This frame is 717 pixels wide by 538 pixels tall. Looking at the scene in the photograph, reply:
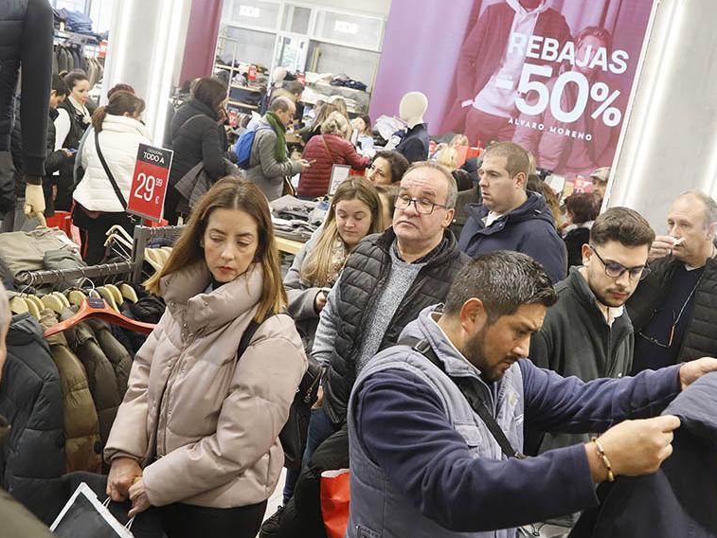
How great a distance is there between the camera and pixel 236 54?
1488 centimetres

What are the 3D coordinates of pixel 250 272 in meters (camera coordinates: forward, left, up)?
(2.55, 0.32, -0.01)

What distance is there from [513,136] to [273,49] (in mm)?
4908

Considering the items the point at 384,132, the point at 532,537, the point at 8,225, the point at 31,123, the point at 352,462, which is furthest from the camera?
the point at 384,132

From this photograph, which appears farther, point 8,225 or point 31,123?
point 8,225

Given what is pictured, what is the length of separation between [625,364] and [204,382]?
5.42ft

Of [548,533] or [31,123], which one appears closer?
[548,533]

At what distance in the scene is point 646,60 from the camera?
4692 millimetres

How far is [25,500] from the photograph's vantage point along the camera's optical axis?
8.34 ft

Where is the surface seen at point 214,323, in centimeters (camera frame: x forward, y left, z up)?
(243, 41, -15)

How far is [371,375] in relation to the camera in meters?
1.82

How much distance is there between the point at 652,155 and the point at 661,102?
29 cm

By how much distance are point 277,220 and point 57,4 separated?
9.22m

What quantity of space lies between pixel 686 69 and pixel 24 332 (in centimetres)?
365

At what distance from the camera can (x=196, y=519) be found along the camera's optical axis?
2.44 meters

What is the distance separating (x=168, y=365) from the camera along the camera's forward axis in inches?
98.2

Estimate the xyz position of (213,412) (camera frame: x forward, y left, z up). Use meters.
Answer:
(2.43, 0.41, -0.41)

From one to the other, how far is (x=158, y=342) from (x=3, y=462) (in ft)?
1.91

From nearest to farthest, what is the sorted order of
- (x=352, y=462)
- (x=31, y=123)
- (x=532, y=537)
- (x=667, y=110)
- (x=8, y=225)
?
(x=352, y=462) < (x=532, y=537) < (x=31, y=123) < (x=667, y=110) < (x=8, y=225)

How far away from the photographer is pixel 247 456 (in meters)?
2.38

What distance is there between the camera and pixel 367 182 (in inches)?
158

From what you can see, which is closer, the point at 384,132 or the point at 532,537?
the point at 532,537

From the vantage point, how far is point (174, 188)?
6028mm
